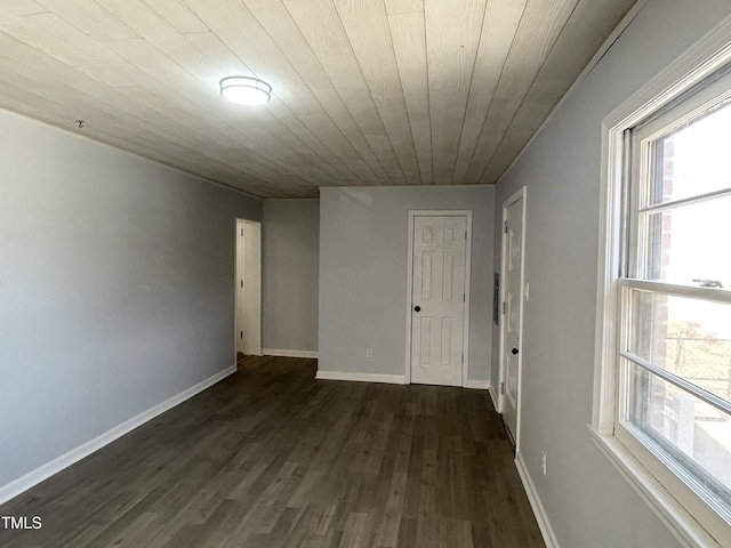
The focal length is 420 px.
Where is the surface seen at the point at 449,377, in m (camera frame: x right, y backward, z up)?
(1.00, -5.04, -1.23)

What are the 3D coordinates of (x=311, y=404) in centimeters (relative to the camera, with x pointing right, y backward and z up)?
(-55, -433, -133)

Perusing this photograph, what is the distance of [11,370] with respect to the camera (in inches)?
100

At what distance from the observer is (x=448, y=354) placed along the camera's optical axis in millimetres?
5043

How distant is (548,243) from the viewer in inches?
94.8

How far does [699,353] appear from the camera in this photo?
1.11 meters

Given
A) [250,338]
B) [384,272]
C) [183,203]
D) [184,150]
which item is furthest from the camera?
[250,338]

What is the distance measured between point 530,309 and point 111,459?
3.16 meters

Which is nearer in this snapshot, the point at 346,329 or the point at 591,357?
the point at 591,357

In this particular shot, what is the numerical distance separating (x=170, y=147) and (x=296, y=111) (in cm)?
142

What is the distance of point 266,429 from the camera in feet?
12.1

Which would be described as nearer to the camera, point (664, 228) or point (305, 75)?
point (664, 228)

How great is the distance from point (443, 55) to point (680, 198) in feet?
3.38

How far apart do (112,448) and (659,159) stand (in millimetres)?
3840

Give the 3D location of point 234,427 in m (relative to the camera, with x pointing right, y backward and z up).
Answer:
(-1.14, -3.71, -1.34)

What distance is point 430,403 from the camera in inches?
174

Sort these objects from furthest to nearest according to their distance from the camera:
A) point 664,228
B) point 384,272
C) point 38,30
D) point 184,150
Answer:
point 384,272 → point 184,150 → point 38,30 → point 664,228

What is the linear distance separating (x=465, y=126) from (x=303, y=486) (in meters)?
2.54

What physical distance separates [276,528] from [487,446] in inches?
71.0

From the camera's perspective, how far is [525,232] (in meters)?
3.05

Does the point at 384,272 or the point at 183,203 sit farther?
the point at 384,272

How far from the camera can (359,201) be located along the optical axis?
5.10 meters

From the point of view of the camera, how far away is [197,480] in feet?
9.27
